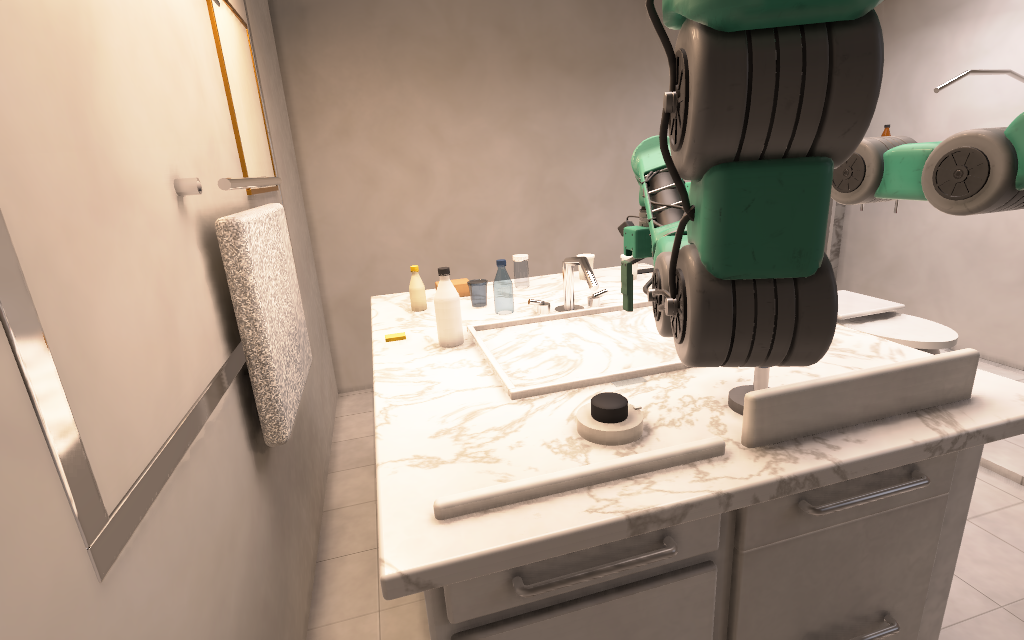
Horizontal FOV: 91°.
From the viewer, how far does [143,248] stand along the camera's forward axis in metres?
0.842

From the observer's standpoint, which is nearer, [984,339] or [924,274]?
[984,339]

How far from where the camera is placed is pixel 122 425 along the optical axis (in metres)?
0.703

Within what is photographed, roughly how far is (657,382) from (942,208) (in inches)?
23.04

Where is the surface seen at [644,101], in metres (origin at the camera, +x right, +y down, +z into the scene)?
(0.871, -1.436, 3.330)

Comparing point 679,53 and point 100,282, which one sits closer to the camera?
point 679,53

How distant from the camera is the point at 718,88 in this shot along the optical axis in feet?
1.075

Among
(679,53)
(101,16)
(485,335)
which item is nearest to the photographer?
(679,53)

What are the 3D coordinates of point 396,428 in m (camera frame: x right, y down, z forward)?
(-0.225, 0.211, 0.986)

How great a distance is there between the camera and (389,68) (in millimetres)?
2882

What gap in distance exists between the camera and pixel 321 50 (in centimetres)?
277.0

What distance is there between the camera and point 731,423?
3.029 ft

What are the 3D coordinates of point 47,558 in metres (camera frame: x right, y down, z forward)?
(-0.482, 0.248, 0.526)

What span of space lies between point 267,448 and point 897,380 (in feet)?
4.883

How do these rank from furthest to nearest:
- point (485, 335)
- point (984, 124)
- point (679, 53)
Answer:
point (984, 124) > point (485, 335) > point (679, 53)

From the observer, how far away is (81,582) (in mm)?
573

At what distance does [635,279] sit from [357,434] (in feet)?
5.630

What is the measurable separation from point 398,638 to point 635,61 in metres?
3.328

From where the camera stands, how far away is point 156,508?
0.763 metres

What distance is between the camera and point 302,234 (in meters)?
2.712

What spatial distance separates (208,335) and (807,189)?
3.723ft

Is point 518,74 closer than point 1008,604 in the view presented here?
No

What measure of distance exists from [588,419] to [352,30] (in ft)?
9.080
